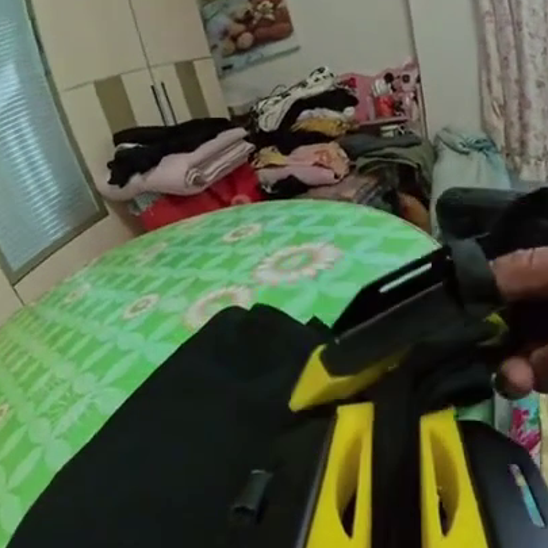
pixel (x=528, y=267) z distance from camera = 0.13m.
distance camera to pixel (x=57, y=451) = 0.36m.
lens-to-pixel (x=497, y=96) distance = 1.53m.
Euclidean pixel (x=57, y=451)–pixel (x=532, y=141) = 1.89m.
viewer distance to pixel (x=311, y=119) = 1.80m.
